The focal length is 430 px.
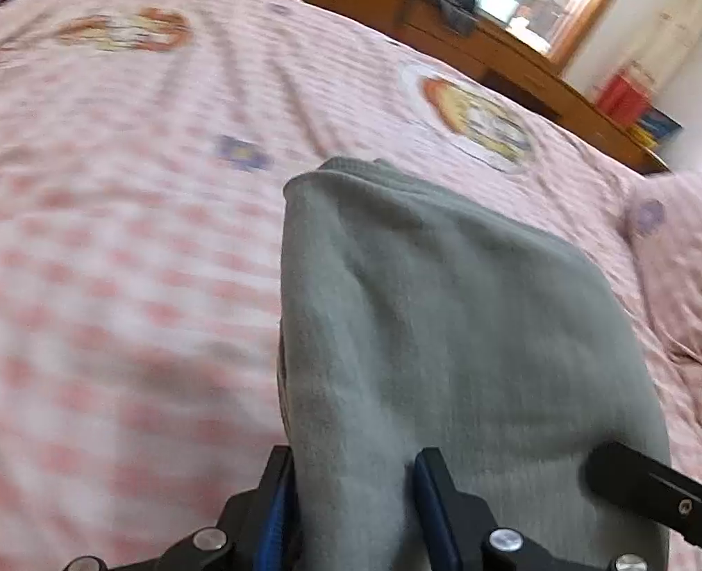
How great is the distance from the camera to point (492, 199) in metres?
0.65

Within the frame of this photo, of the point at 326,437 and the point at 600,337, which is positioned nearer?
the point at 326,437

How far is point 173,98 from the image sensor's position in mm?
420

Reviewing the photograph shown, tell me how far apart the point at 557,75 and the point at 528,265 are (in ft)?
9.15

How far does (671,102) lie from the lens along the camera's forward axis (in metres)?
2.28

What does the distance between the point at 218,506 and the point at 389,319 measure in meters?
0.11

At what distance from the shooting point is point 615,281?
664 millimetres

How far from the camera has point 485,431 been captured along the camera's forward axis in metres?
0.14

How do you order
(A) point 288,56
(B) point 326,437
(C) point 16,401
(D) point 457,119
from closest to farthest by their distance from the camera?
(B) point 326,437, (C) point 16,401, (A) point 288,56, (D) point 457,119

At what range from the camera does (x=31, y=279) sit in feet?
0.66

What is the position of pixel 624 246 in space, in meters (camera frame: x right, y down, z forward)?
(0.664, -0.120, 0.886)

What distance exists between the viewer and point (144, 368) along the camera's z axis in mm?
199

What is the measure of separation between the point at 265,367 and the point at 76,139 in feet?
0.89

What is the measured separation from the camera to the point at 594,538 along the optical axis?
4.56 inches

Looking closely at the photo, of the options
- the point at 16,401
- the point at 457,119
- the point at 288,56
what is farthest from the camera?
the point at 457,119

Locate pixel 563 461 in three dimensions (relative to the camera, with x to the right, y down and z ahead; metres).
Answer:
(0.080, 0.063, 0.135)

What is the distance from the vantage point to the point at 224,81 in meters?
0.51

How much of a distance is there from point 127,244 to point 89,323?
72mm

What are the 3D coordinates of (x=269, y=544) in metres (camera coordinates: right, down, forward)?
(-0.017, 0.052, 0.074)

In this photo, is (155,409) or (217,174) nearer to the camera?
(155,409)

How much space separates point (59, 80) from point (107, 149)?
0.17 meters

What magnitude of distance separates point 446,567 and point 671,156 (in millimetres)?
3354

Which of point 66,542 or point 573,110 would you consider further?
point 573,110
